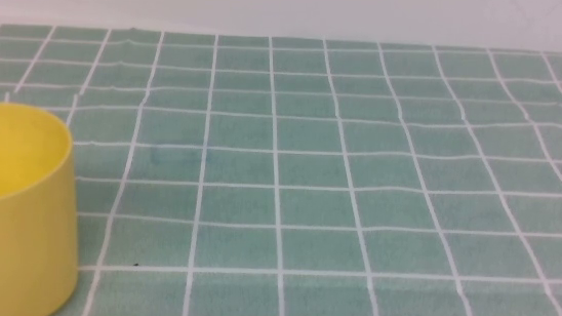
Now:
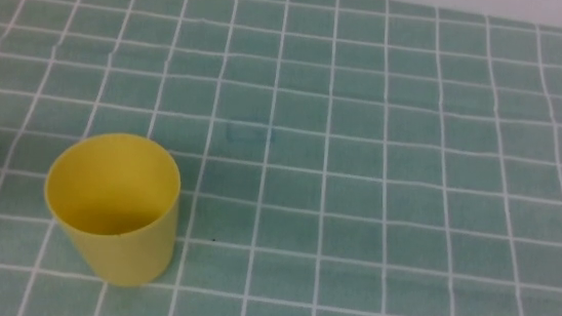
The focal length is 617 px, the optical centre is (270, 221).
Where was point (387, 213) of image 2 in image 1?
[360, 220]
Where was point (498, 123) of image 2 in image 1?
[471, 129]
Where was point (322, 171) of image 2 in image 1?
[273, 185]
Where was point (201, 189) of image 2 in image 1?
[119, 211]
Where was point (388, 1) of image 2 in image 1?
[325, 40]
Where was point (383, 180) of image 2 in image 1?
[349, 188]
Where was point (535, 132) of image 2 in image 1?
[515, 134]
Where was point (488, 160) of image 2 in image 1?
[469, 162]
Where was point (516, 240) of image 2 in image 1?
[527, 235]
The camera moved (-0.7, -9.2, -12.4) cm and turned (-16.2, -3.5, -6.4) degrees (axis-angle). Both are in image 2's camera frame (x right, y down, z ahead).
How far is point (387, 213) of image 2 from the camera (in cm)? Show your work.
In image 1: (360, 220)
Lens distortion: small
Without the rotation = (360, 220) rotated by (16.2, 3.5, 6.4) degrees = (413, 53)
Shift in y = 53 − 213 = -160 px
Pixels from centre = 53 − 221 = -168 px
Depth = (focal length × move down − pixels from centre × move ahead) / shift = (617 × (-9.2) − (-168) × (-12.4)) / (-160) = (-5676.4 − 2083.2) / (-160) = -7759.6 / (-160) = 48.5 cm
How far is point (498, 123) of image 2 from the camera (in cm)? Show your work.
In image 1: (471, 129)
Lens distortion: small
Without the rotation = (471, 129) rotated by (16.2, 3.5, 6.4) degrees = (553, -38)
Shift in y = -38 − 123 = -161 px
Pixels from centre = -38 − 221 = -259 px
Depth = (focal length × move down − pixels from centre × move ahead) / shift = (617 × (-9.2) − (-259) × (-12.4)) / (-161) = (-5676.4 − 3211.6) / (-161) = -8888 / (-161) = 55.2 cm
